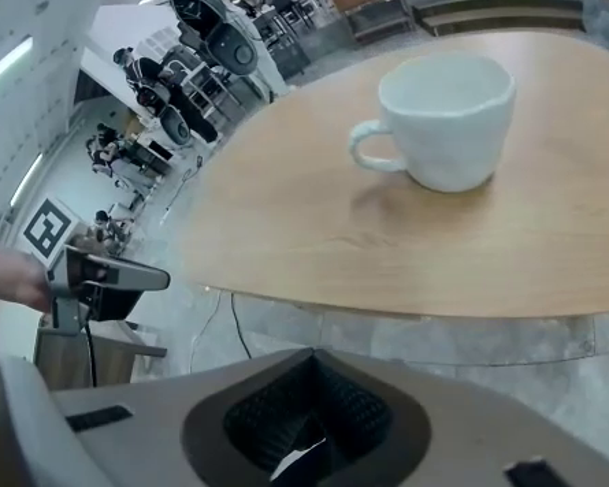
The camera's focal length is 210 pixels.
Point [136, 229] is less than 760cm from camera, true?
Yes.
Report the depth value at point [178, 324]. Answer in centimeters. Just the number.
122.1
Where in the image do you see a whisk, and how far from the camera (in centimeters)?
Whisk not visible.
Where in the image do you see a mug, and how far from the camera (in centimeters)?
[445, 121], 10.6cm
